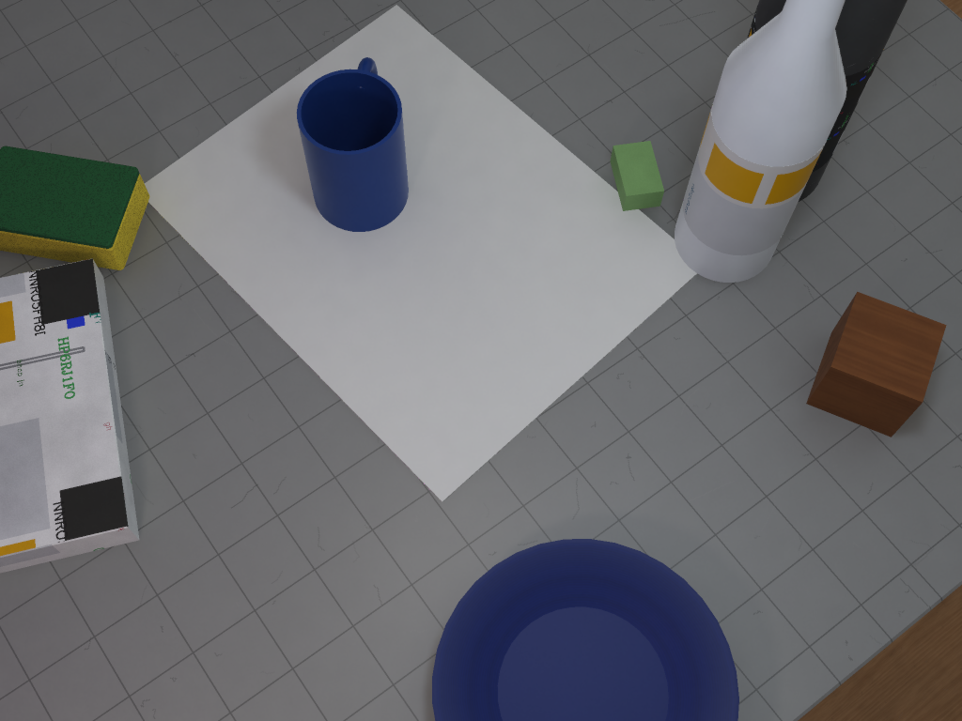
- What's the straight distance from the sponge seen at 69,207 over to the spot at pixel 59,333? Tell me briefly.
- Somewhere around 0.098 m.
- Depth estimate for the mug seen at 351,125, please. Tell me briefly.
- It's about 0.878 m away.
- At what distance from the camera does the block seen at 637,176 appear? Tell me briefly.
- Somewhere near 0.883 m.
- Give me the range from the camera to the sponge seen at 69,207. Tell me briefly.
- Close to 0.845 m.
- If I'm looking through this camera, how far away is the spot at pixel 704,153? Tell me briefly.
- 0.775 m or so.
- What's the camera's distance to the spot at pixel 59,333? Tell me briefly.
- Estimated at 0.814 m.
